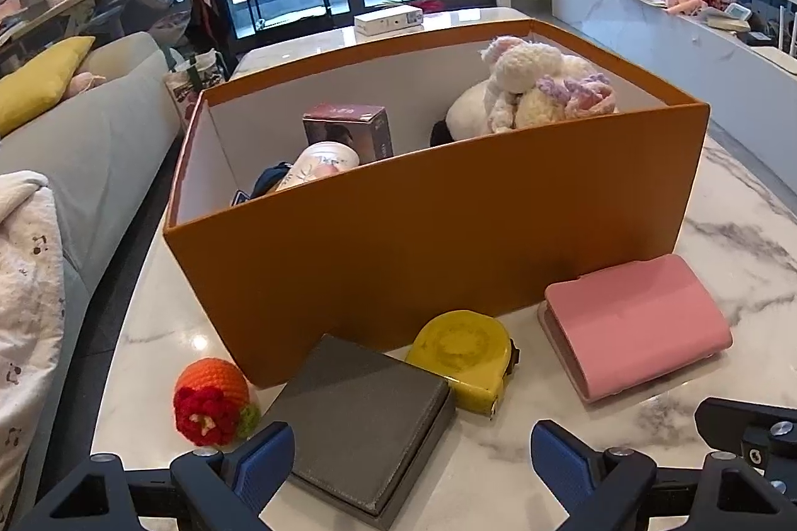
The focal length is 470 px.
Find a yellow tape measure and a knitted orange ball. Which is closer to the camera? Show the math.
Yellow tape measure: at (459, 359), depth ≈ 22.8 cm
Knitted orange ball: at (211, 400), depth ≈ 20.3 cm
Comparison: 20.3 < 22.8
Closer to the camera: knitted orange ball
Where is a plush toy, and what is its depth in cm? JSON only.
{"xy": [532, 79], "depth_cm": 21.1}
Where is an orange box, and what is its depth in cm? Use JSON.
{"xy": [443, 237], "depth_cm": 21.4}
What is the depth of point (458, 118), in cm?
34.1
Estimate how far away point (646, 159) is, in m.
0.215
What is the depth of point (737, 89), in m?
1.031
